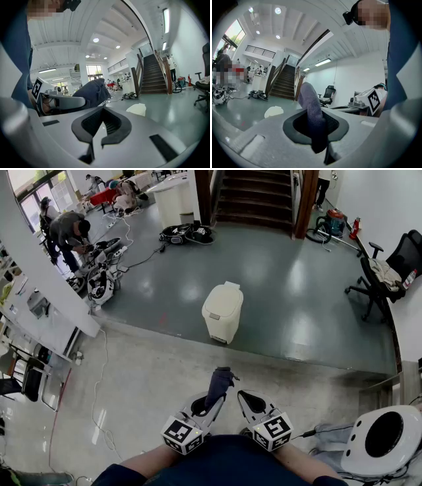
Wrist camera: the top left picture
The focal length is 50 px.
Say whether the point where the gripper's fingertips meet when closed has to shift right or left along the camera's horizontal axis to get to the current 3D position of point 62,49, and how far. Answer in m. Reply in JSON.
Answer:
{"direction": "left", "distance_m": 1.794}

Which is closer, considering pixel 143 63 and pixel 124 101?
pixel 124 101

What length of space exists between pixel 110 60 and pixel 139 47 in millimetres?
4965

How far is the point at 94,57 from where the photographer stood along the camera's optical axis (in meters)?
6.935

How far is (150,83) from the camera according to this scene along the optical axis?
194.7 cm

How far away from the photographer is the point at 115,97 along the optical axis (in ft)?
8.506

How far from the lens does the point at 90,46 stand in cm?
482.6

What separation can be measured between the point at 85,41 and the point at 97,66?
733.7cm

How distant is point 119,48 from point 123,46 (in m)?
0.568

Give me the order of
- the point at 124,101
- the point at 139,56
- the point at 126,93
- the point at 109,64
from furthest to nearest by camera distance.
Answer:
1. the point at 109,64
2. the point at 139,56
3. the point at 126,93
4. the point at 124,101

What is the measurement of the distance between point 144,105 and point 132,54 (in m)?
3.322

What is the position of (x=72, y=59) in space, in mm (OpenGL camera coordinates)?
(-1870, 1366, -2471)

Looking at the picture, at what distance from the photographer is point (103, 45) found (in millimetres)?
5251

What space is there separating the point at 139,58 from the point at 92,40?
4.760 metres

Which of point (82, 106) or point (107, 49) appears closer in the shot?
point (82, 106)

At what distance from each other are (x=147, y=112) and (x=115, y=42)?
7.133m

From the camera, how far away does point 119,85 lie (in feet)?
14.654

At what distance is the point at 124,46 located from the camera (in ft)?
19.202

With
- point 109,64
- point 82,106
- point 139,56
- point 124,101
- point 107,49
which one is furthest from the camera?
point 109,64

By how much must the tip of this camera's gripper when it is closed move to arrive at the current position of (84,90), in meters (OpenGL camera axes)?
(-0.055, 0.028, -0.037)

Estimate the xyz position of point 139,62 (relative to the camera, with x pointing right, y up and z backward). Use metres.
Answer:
(2.667, 1.527, -3.191)

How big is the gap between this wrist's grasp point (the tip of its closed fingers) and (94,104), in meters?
0.050

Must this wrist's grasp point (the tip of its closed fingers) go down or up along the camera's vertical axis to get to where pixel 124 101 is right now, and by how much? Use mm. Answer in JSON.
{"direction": "down", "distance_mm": 695}

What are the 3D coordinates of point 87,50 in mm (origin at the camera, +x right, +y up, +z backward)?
(-2161, 3936, -5361)

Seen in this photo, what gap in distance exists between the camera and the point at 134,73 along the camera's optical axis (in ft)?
6.760

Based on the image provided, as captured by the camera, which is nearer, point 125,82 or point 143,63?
point 125,82
